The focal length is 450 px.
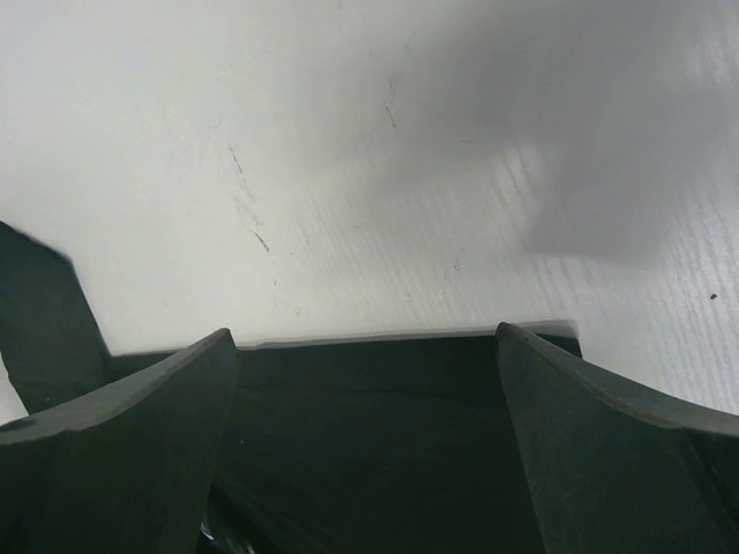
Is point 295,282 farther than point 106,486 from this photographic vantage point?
Yes

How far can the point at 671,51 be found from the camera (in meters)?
0.122

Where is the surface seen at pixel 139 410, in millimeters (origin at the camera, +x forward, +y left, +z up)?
(87, 45, -25)

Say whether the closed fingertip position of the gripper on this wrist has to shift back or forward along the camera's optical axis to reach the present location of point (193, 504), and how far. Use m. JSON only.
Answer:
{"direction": "back", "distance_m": 0.038}

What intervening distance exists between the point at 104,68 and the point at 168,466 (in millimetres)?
214

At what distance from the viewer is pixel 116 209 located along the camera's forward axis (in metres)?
0.275

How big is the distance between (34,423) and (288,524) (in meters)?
0.330

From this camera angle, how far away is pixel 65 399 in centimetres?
46.2

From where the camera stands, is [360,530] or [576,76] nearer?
[576,76]

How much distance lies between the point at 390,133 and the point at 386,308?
8.0 centimetres

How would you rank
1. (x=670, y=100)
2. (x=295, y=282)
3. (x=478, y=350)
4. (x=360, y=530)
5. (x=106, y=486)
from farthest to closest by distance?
(x=360, y=530) → (x=295, y=282) → (x=478, y=350) → (x=670, y=100) → (x=106, y=486)

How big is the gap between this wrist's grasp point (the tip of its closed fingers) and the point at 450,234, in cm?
5.7

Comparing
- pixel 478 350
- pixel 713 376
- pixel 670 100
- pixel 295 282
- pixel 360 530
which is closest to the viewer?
pixel 670 100

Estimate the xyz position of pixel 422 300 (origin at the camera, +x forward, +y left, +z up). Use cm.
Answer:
(19.8, -2.3, -0.8)

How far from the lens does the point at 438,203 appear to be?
6.86 inches

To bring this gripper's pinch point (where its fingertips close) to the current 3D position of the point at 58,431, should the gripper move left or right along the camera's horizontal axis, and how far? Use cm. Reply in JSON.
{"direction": "left", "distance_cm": 4.8}

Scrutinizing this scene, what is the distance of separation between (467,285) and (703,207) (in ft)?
0.271

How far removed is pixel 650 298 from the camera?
0.153 meters

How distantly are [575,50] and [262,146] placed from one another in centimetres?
12.8

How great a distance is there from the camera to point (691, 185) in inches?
5.24

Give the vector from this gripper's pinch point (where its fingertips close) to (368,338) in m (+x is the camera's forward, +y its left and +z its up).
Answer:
(0.075, 0.000, -0.010)

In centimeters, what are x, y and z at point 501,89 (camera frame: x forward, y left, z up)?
(14.6, -4.3, 6.3)

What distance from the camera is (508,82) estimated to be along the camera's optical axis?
0.472 feet

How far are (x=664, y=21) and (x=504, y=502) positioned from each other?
21.4cm

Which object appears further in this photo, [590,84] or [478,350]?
[478,350]

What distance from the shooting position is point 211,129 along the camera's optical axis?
0.685 ft

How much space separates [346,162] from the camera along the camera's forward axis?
0.184 meters
